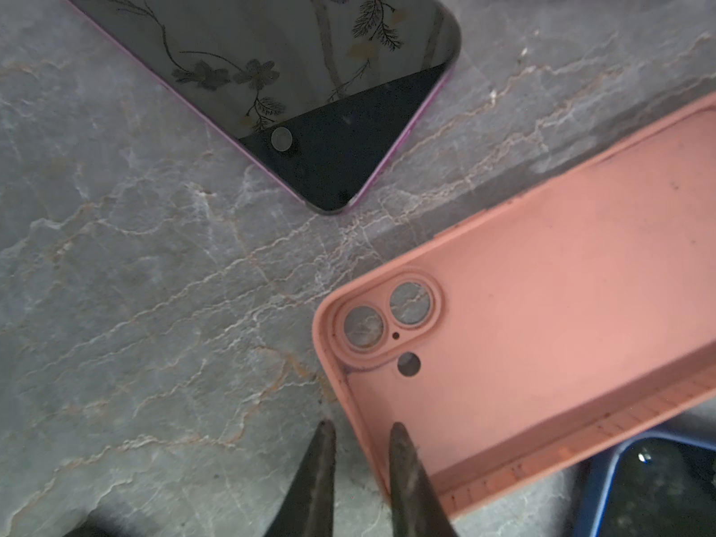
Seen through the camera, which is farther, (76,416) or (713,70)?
(76,416)

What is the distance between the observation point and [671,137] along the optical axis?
9.2cm

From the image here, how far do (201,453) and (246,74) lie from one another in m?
0.125

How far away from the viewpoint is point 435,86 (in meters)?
0.092

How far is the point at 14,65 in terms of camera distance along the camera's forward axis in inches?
4.35

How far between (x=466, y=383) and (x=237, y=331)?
81 mm

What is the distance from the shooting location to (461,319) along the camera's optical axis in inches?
3.91

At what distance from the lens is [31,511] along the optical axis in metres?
0.119

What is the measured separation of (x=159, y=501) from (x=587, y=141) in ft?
0.630

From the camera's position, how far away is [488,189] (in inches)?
3.89

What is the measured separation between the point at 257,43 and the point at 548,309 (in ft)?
0.405

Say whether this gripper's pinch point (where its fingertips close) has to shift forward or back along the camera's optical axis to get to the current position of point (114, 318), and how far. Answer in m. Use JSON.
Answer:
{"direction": "forward", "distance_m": 0.017}

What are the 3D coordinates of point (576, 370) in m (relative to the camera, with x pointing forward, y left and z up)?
(0.097, -0.071, -0.031)

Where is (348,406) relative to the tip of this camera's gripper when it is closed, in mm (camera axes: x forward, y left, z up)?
(3, 4, 8)

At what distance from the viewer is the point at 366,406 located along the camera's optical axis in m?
0.103

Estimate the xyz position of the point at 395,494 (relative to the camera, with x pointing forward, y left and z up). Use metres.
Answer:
(0.076, -0.010, -0.053)

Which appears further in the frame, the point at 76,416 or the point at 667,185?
the point at 76,416

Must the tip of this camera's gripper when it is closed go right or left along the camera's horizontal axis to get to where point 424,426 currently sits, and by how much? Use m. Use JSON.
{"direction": "right", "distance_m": 0.022}

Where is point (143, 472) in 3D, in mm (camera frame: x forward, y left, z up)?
(114, 80, -71)

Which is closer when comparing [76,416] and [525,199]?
[525,199]

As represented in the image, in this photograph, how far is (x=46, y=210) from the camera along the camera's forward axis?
0.368ft

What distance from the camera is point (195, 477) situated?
4.42 inches

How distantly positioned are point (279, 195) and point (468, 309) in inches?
2.91

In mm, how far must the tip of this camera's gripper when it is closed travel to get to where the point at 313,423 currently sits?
21

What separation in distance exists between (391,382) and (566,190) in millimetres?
82
